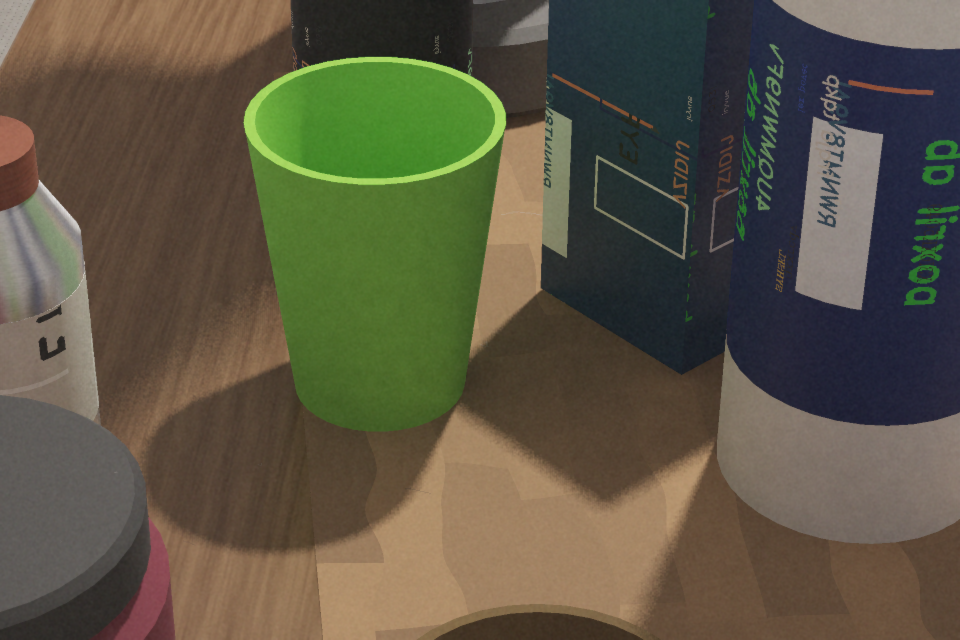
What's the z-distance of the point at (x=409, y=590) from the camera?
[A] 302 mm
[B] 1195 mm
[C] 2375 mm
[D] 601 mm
D
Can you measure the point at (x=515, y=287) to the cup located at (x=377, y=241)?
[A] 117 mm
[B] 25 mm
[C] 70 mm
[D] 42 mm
A
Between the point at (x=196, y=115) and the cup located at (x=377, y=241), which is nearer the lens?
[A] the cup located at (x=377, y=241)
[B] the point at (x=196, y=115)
A
